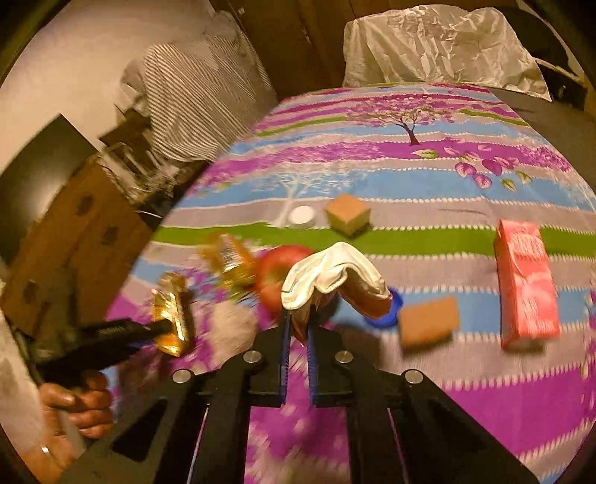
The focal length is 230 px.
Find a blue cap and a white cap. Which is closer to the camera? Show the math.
Blue cap: at (390, 319), depth ≈ 18.8 cm
White cap: at (301, 217), depth ≈ 32.0 cm
Depths: 18.8 < 32.0
Answer: blue cap
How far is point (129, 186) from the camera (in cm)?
108.0
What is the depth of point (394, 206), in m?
0.282
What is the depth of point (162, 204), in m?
1.056
